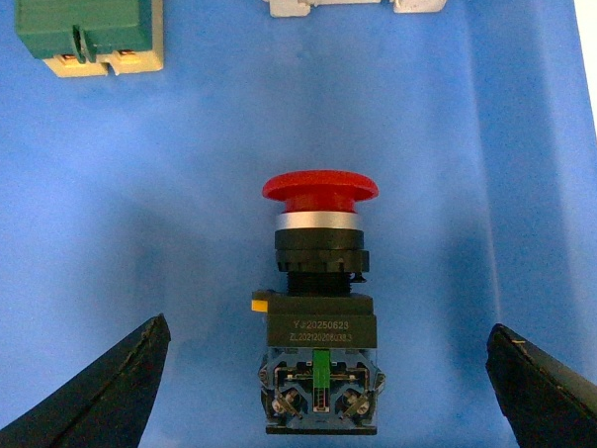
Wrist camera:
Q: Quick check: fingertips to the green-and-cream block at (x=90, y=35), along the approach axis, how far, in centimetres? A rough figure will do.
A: 7 cm
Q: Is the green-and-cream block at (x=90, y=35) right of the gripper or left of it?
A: left
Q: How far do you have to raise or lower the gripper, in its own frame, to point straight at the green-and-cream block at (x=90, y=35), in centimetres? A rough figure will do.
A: 6 cm up
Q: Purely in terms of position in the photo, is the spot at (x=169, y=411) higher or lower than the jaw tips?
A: lower
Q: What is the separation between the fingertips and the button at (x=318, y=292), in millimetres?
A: 18 mm
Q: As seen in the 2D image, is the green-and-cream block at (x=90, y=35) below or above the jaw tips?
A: above
